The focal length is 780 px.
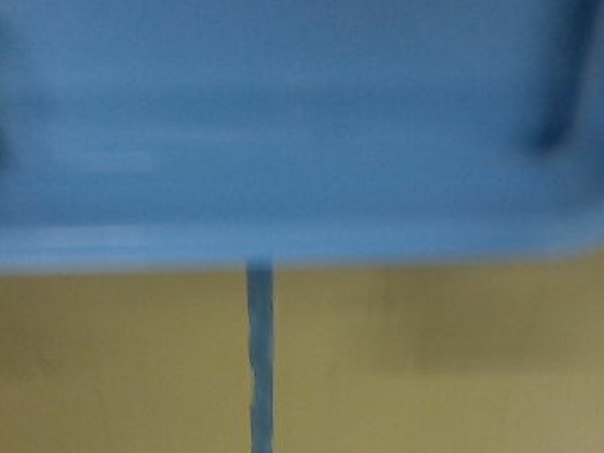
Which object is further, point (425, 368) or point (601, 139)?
point (425, 368)

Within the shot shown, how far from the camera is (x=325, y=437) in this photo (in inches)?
13.73

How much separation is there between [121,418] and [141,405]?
0.012 metres

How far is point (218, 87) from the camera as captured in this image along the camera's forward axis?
0.835 feet

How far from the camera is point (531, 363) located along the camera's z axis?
0.324 meters

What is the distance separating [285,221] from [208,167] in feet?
0.111

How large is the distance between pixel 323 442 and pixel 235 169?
14.9cm

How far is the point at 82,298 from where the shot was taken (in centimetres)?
30.4

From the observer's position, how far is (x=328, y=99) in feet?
0.842

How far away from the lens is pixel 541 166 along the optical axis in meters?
0.264

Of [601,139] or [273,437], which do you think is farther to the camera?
[273,437]

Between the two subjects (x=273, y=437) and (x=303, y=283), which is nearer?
(x=303, y=283)

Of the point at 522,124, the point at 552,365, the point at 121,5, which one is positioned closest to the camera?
the point at 121,5

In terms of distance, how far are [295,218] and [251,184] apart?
20 mm

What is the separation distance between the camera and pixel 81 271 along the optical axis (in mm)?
297

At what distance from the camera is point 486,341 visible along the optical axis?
12.50 inches

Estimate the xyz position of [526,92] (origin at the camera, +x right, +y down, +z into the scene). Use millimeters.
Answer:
(73, -44, 255)

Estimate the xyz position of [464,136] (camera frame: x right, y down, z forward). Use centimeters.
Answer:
(5.5, -3.1, 26.4)

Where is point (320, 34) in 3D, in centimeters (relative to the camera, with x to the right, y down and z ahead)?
(0.6, -5.9, 24.5)

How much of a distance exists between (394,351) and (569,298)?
0.244 feet

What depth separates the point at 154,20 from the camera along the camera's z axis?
0.797 feet

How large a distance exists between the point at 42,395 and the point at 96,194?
11.7cm

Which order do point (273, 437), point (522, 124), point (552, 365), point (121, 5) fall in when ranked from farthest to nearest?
point (273, 437) → point (552, 365) → point (522, 124) → point (121, 5)
